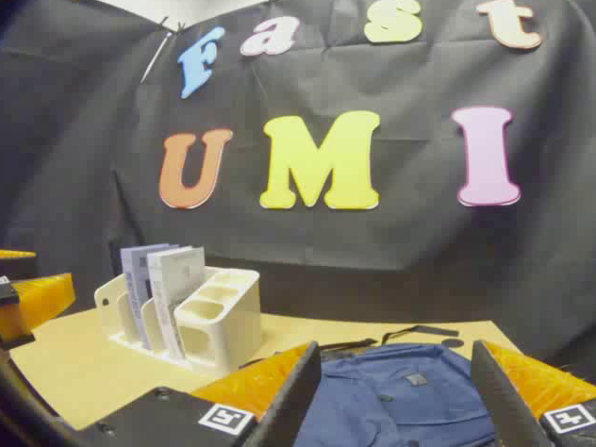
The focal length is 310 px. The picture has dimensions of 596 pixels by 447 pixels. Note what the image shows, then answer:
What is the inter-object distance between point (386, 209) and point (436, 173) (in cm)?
16.4

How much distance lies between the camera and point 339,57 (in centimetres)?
86.1

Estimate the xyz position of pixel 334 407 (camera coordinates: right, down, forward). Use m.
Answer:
(0.028, 0.275, 0.341)

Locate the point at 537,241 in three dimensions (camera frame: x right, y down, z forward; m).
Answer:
(0.583, 0.048, 0.597)

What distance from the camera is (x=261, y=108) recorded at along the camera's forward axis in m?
0.946

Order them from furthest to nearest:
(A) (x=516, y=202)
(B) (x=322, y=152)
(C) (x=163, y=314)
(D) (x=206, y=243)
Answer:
(D) (x=206, y=243) → (B) (x=322, y=152) → (A) (x=516, y=202) → (C) (x=163, y=314)

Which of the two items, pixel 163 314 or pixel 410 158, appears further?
pixel 410 158

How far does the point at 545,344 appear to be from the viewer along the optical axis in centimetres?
56.0

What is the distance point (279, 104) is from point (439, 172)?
550 mm

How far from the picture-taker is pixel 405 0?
79.2cm

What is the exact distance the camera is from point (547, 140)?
578 millimetres

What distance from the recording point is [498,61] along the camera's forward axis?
2.106 feet

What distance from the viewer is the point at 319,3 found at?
921 millimetres

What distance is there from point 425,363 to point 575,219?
56.1 centimetres

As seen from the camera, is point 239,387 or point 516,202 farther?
point 516,202

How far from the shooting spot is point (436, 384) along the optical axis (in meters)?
0.367

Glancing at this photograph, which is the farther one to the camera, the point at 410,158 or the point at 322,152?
the point at 322,152

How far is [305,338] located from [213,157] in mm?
703

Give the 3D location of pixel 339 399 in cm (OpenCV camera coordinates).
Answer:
(3.8, 27.3, 36.1)

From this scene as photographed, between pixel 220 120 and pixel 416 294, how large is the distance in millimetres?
896

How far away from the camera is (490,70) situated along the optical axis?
0.655 metres

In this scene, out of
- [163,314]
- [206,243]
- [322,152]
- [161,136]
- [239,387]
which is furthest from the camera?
[161,136]

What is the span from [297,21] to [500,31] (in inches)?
28.36
